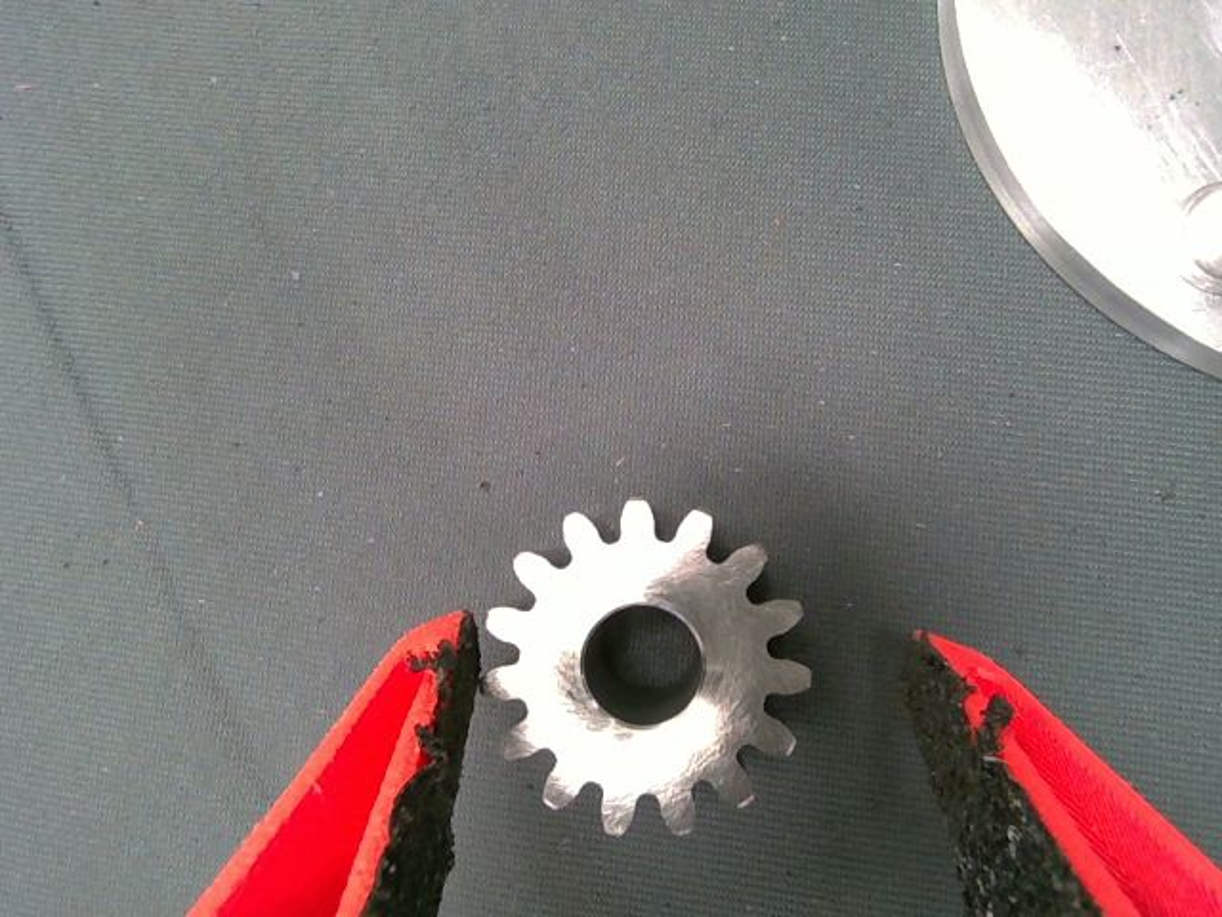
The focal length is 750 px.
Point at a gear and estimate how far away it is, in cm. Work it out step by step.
Pixel: (690, 749)
Endpoints: (501, 667), (806, 667)
Span in pixels = 806 - 501 = 305 px
Physical span ≈ 4.2 cm
Depth = focal length × physical span / span in pixels = 750 × 4.2 / 305 = 10.3 cm
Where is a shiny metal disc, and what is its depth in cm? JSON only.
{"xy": [1089, 100], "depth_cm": 11.2}
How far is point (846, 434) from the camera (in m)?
0.117
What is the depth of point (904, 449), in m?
0.116
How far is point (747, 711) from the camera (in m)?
0.097
